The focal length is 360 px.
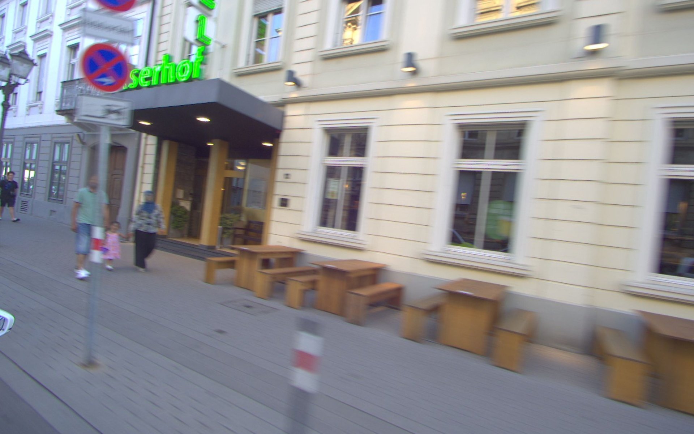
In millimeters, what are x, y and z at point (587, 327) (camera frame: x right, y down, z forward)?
(3462, 1409, 5165)

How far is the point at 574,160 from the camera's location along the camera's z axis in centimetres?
538

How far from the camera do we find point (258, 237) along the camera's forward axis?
10.8 m

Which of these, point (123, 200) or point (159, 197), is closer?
point (159, 197)

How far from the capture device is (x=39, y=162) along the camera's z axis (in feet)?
51.3

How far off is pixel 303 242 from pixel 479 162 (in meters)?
3.93

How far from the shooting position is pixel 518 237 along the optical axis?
18.9 ft

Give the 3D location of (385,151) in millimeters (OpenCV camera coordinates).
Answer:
(722, -1408, 6954)

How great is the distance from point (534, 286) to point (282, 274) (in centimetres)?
424

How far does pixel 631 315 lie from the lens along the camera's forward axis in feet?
16.4

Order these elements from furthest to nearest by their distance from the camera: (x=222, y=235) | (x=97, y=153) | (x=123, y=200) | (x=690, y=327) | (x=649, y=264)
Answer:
1. (x=97, y=153)
2. (x=123, y=200)
3. (x=222, y=235)
4. (x=649, y=264)
5. (x=690, y=327)

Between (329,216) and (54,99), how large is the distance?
14835 mm

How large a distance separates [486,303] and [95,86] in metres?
4.73

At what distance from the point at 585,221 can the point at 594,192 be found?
42 centimetres

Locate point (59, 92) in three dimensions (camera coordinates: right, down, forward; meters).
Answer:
(-12.16, -5.43, 14.99)

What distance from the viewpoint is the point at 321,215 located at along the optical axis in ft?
26.8

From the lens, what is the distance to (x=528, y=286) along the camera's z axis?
561 cm

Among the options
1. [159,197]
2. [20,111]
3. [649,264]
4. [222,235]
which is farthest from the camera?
[20,111]

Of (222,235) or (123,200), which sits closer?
(222,235)

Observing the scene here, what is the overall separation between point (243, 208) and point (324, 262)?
18.3 ft

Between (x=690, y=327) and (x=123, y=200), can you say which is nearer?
(x=690, y=327)

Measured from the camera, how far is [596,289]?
527 centimetres

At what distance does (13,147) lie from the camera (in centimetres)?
1722
